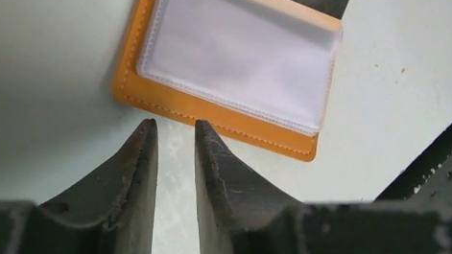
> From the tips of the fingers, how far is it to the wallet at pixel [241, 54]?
Close to 1.7 in.
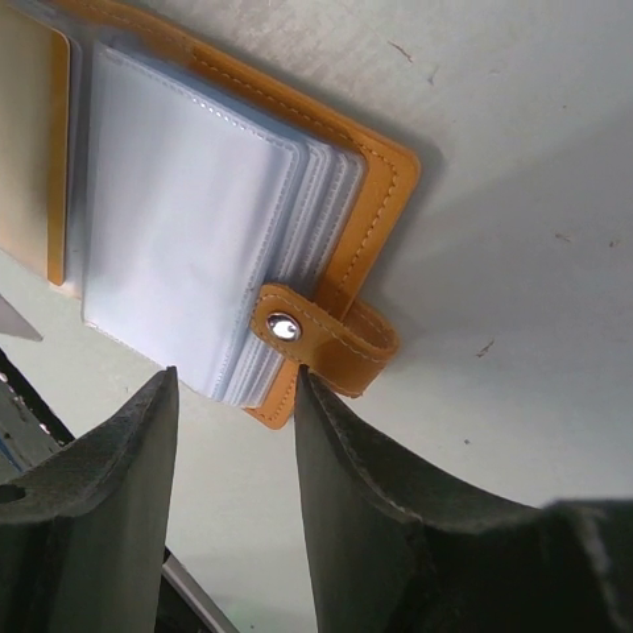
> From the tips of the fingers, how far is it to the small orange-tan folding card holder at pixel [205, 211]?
Close to 1.7 in.
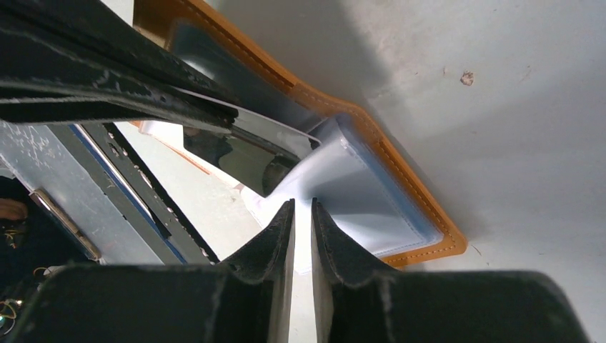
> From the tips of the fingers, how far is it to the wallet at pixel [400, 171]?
Close to 2.0 in.
